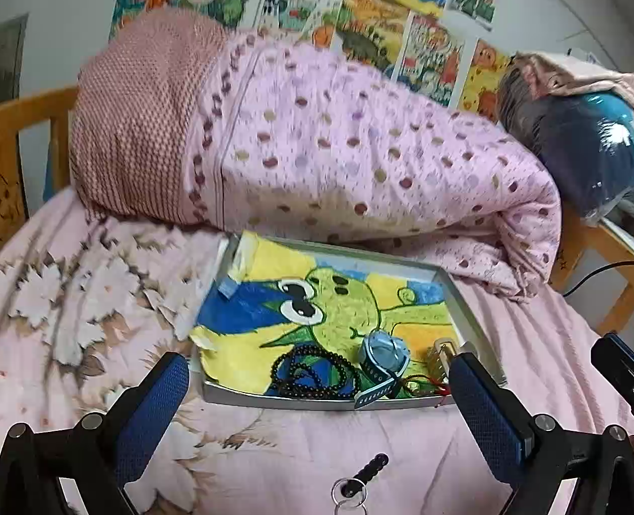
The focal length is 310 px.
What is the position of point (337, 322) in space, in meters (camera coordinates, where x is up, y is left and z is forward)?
(-0.081, -0.026, 0.381)

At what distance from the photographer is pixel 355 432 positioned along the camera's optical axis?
0.844ft

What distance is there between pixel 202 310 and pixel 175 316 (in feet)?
0.192

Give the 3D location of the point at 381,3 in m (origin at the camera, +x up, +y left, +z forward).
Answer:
(0.925, -0.235, 0.826)

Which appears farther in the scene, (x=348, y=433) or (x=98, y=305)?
(x=98, y=305)

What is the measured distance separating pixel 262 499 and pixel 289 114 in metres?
0.464

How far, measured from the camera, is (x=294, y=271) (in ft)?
1.449

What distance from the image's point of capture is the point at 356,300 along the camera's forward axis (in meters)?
0.424

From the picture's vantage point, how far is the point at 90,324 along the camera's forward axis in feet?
0.871

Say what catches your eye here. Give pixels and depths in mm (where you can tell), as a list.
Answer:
- pink floral bedsheet [37, 381]
- blue watch [382, 363]: 287 mm
- shallow grey tray [470, 310]
- keyring [355, 502]

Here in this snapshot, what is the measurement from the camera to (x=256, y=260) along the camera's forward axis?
0.426 meters

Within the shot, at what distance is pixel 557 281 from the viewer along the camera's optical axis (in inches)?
21.63

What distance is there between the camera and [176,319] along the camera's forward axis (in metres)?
0.315

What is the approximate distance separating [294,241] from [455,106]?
1093 mm

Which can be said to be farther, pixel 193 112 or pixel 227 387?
pixel 193 112

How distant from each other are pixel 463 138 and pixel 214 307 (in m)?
0.451

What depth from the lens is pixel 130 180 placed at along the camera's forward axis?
390 millimetres

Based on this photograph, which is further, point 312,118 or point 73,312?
point 312,118
